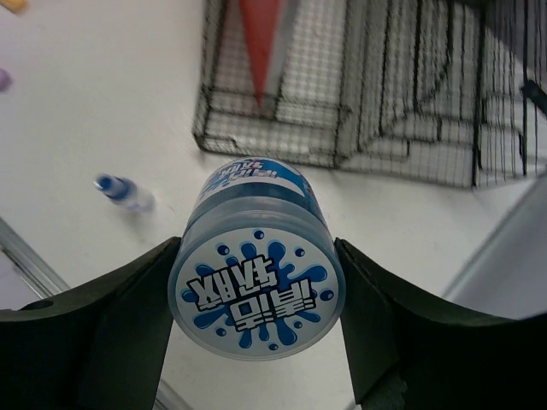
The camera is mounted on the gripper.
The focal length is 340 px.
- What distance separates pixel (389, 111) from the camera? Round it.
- about 49cm
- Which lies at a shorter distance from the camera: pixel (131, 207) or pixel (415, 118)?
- pixel (131, 207)
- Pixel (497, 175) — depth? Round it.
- about 50cm
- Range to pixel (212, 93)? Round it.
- about 46cm
